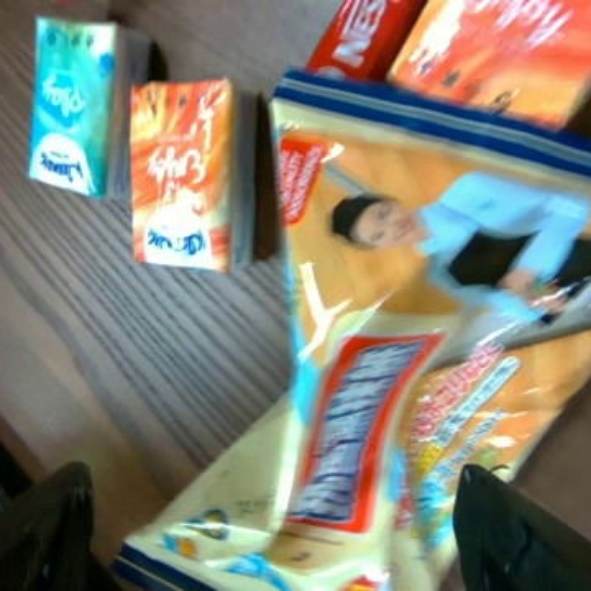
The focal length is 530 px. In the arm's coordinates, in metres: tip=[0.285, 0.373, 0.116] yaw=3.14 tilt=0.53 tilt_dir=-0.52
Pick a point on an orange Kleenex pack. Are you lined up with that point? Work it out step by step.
Orange Kleenex pack: at (192, 115)
Where the gripper would land: (391, 367)
Offset right in the picture ≈ -0.085 m
Offset up in the picture ≈ 0.082 m
Picture right, in the arm's axes = (cos(yaw), sin(yaw)) = (cos(3.14), sin(3.14)) = (-1.000, 0.002)
Picture up, in the arm's axes = (-sin(yaw), cos(yaw)) = (-0.002, -1.000)
Move = offset right × picture right + offset up × picture up = -0.085 × (-1.000, 0.002) + 0.082 × (-0.002, -1.000) = (0.085, -0.082) m
Goal = tip + move = (0.285, 0.373) + (0.085, -0.082) = (0.370, 0.291) m
Length of the move = √(0.085² + (-0.082)²) = 0.118 m
Lined up (within 0.02 m)? 0.118 ≥ 0.02, so no
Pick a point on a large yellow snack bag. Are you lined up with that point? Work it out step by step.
Large yellow snack bag: at (493, 240)
Where the gripper would land: (391, 367)
Offset right in the picture ≈ 0.026 m
Offset up in the picture ≈ 0.040 m
Picture right, in the arm's axes = (cos(yaw), sin(yaw)) = (cos(3.14), sin(3.14)) = (-1.000, 0.002)
Picture up, in the arm's axes = (-sin(yaw), cos(yaw)) = (-0.002, -1.000)
Move = offset right × picture right + offset up × picture up = 0.026 × (-1.000, 0.002) + 0.040 × (-0.002, -1.000) = (-0.026, -0.040) m
Goal = tip + move = (0.285, 0.373) + (-0.026, -0.040) = (0.259, 0.333) m
Length of the move = √((-0.026)² + (-0.040)²) = 0.048 m
Lined up (within 0.02 m)? 0.048 ≥ 0.02, so no
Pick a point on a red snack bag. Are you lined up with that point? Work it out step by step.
Red snack bag: at (357, 50)
Where the gripper would land: (391, 367)
Offset right in the picture ≈ -0.022 m
Offset up in the picture ≈ 0.100 m
Picture right, in the arm's axes = (cos(yaw), sin(yaw)) = (cos(3.14), sin(3.14)) = (-1.000, 0.002)
Picture up, in the arm's axes = (-sin(yaw), cos(yaw)) = (-0.002, -1.000)
Move = offset right × picture right + offset up × picture up = -0.022 × (-1.000, 0.002) + 0.100 × (-0.002, -1.000) = (0.022, -0.100) m
Goal = tip + move = (0.285, 0.373) + (0.022, -0.100) = (0.307, 0.273) m
Length of the move = √(0.022² + (-0.100)²) = 0.102 m
Lined up (within 0.02 m)? 0.102 ≥ 0.02, so no
